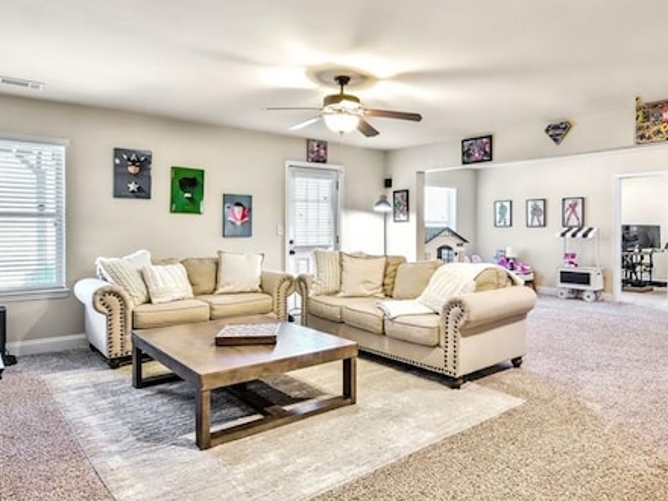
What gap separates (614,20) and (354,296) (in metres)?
3.29

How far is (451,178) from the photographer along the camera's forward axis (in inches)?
378

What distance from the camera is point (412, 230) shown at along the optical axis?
7347mm

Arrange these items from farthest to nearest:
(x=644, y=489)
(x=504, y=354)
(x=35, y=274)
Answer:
(x=35, y=274) → (x=504, y=354) → (x=644, y=489)

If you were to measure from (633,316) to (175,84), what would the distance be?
20.0 ft

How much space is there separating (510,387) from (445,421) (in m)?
0.84

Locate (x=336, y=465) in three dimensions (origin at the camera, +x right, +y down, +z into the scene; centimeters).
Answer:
(2, 108, 254)

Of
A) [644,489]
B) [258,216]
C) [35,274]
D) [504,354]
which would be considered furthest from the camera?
[258,216]

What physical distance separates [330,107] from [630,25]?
2.14 meters

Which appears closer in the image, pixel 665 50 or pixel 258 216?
pixel 665 50

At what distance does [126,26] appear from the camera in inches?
122

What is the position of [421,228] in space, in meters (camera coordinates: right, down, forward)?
(1.33, -0.34, 7.32)

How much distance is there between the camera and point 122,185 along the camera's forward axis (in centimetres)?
547

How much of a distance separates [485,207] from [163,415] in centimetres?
791

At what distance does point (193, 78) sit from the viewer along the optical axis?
4.14 meters

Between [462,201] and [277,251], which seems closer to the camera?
[277,251]

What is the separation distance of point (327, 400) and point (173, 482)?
115cm

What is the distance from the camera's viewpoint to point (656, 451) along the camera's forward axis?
2.50 metres

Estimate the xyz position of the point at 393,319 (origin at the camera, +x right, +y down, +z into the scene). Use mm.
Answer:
(504, 565, 4051)

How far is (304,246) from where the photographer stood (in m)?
6.89

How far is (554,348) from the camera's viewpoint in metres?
4.71

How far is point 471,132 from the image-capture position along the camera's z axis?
6028 mm

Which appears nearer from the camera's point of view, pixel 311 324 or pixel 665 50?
pixel 665 50
